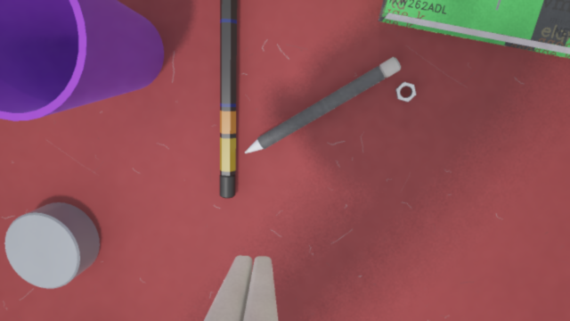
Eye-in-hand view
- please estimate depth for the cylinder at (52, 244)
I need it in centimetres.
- I'd say 24.1 centimetres.
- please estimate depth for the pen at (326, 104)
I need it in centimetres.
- I'd say 21.6 centimetres.
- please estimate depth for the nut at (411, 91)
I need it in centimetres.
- I'd say 21.4 centimetres.
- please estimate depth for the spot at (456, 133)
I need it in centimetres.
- I'd say 21.9 centimetres.
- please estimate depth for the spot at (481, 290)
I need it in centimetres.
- I'd say 23.6 centimetres.
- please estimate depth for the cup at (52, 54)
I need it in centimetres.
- I'd say 20.3 centimetres.
